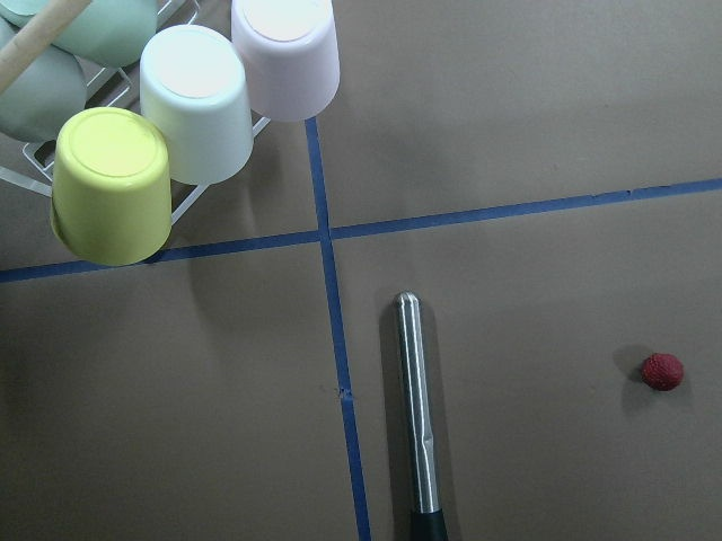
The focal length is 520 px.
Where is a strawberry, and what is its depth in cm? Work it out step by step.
Location: (662, 371)
Edge pixels: (662, 353), (662, 390)
Size in pixels = 390 − 353 = 37 px
True size ≈ 3.0 cm
Distance = focal length × true size ÷ size in pixels = 520 × 3.0 ÷ 37 = 42.2 cm
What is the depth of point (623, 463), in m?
0.434
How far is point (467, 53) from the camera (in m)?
0.457
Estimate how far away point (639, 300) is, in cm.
44.4
